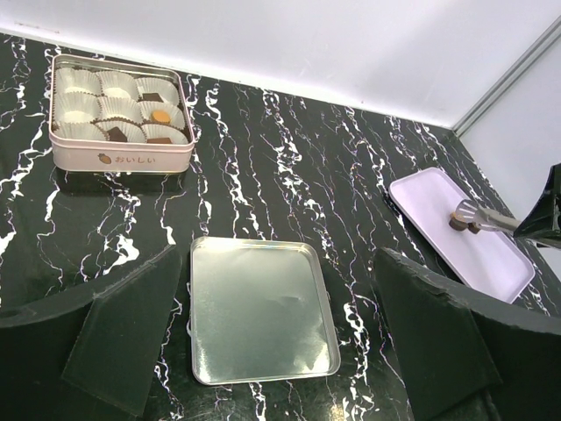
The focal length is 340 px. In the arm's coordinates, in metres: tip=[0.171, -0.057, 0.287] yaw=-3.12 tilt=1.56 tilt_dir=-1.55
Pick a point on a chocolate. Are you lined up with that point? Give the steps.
Chocolate: at (116, 135)
Going straight down, the gripper lands at: (182, 393)
Offset right in the picture ≈ -0.157 m
Offset up in the picture ≈ 0.313 m
Picture right, in the arm's axes = (cos(yaw), sin(yaw)) = (cos(-3.12), sin(-3.12)) = (-1.000, -0.022)
Picture up, in the arm's axes = (-sin(yaw), cos(yaw)) = (0.022, -1.000)
Move = offset right × picture right + offset up × picture up = -0.157 × (-1.000, -0.022) + 0.313 × (0.022, -1.000) = (0.164, -0.310) m
New position = tip + move = (0.171, -0.057) + (0.164, -0.310) = (0.335, -0.367) m
Distance to move = √(0.164² + (-0.310)²) = 0.351 m
Lined up (within 0.02 m)? 0.351 ≥ 0.02, so no
